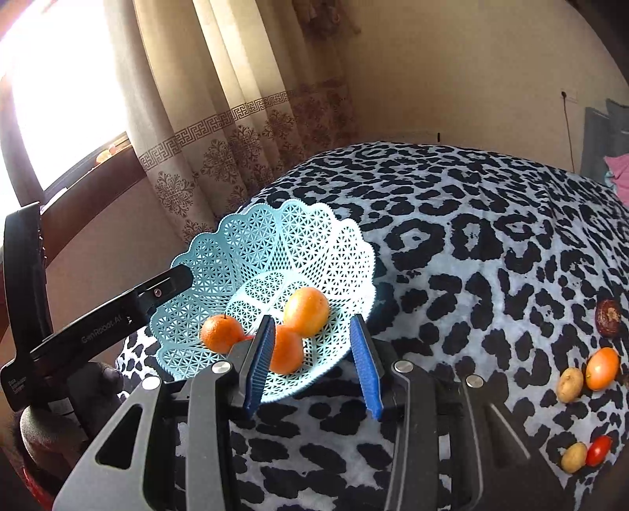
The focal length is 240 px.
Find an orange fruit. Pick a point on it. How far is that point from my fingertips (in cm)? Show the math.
Where the fingertips would meet: pixel (314, 326), depth ≈ 12.9 cm
Orange fruit: pixel (306, 309), depth ≈ 19.3 cm
Forward = object depth - fingertip depth = 19.3 - 12.9 = 6.4 cm
Right of the fingertips ≈ -0.6 cm
Down from the fingertips ≈ 0.4 cm
Total distance = √(forward² + right² + down²) = √(6.4² + (-0.6)² + 0.4²) = 6.4 cm
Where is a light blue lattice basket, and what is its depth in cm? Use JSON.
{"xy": [265, 252], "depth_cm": 28.5}
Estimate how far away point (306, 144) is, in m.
1.097
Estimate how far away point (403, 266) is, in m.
0.235
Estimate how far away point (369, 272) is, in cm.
18.8
